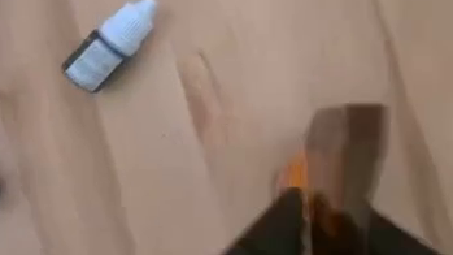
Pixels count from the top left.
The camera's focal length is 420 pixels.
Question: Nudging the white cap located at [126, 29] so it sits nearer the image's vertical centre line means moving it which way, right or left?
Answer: right

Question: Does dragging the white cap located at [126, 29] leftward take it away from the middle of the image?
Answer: yes

